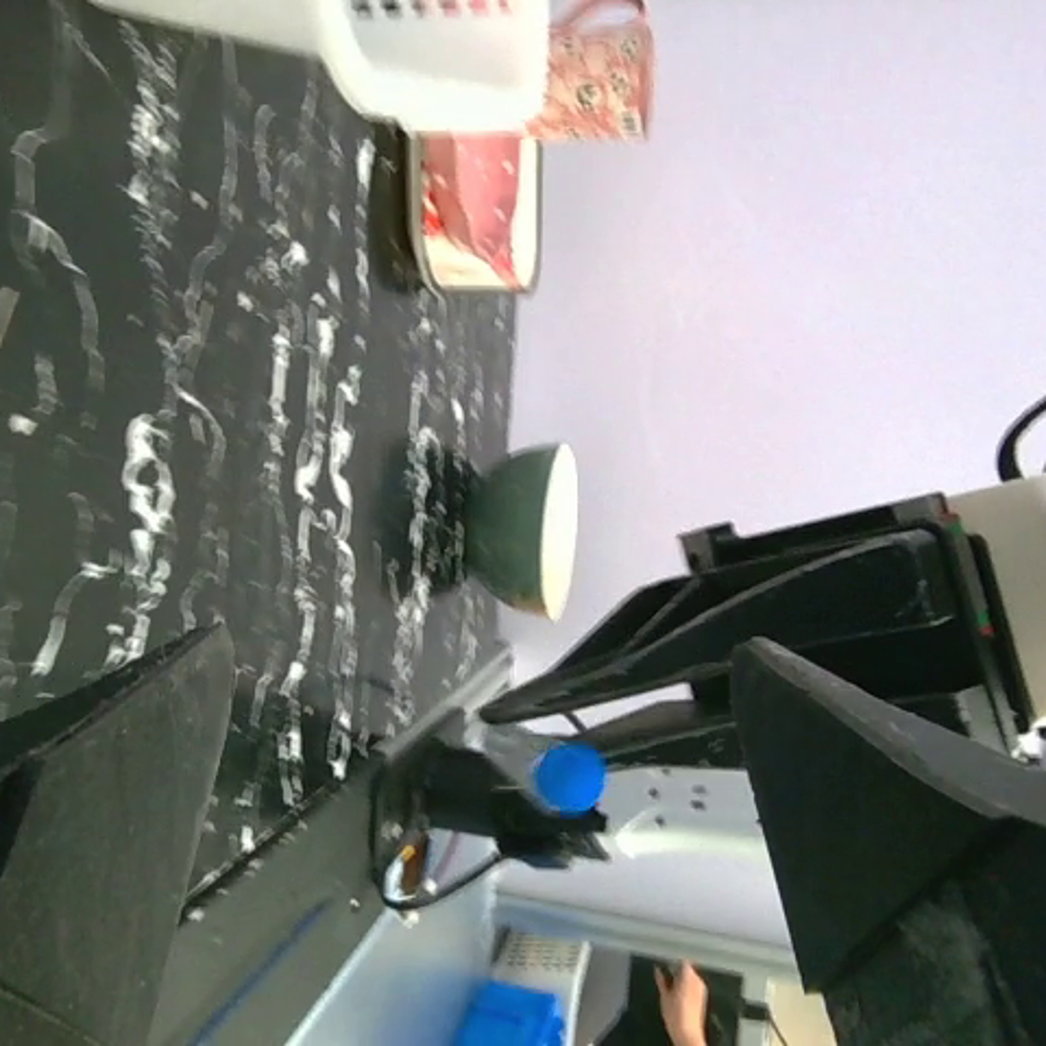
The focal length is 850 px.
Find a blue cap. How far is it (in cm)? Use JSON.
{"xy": [569, 772], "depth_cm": 16.7}
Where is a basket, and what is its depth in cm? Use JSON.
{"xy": [415, 49], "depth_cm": 41.8}
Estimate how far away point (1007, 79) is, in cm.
79.6
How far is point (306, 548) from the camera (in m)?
0.447
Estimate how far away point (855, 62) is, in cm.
82.5
